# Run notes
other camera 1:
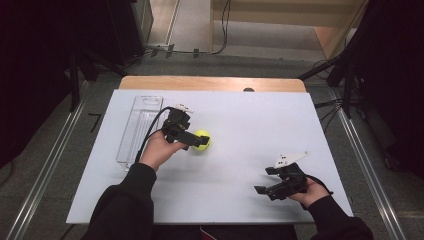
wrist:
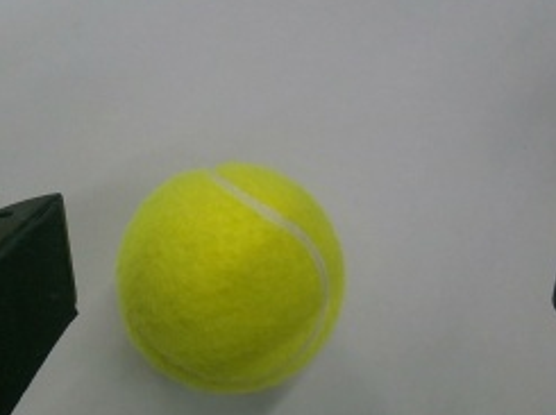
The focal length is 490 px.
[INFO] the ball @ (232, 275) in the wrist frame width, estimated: 6.2 centimetres
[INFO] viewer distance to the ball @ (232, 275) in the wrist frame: 11.8 centimetres
